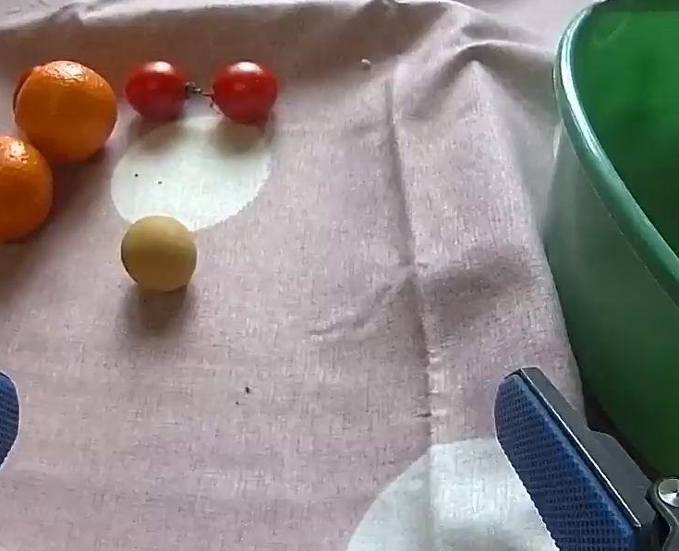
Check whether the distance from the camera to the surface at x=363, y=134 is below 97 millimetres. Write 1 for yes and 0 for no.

0

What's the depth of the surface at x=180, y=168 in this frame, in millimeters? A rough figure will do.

232 millimetres

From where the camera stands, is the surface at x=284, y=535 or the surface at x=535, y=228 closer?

The surface at x=284, y=535

